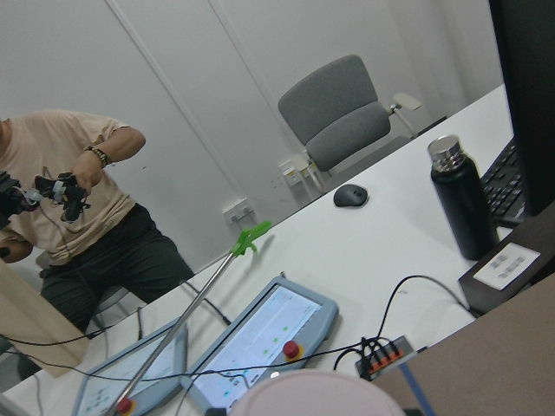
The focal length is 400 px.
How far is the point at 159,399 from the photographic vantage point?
0.802 meters

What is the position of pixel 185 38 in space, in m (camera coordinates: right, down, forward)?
(-0.473, -0.853, 2.031)

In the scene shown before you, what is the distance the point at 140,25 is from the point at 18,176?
1045 mm

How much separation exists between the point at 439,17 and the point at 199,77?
1231 mm

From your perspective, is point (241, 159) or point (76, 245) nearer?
point (76, 245)

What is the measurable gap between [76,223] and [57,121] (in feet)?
1.149

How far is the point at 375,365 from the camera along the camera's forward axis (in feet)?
1.969

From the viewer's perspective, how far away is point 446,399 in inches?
17.45

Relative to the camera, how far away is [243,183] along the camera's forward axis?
2.390 metres

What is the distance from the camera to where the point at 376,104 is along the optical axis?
6.107ft

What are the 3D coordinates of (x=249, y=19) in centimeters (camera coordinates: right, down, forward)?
(-15.0, -96.4, 206.1)

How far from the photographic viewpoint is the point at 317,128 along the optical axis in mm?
1916

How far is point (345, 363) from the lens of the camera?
665 mm

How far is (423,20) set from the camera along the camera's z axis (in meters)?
1.929

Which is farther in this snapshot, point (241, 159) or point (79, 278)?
point (241, 159)

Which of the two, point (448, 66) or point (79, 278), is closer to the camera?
point (79, 278)

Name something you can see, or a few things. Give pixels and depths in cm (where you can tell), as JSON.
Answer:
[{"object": "person", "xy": [79, 225]}, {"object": "black bottle", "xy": [460, 209], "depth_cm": 64.4}]

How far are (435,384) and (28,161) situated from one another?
134.3cm
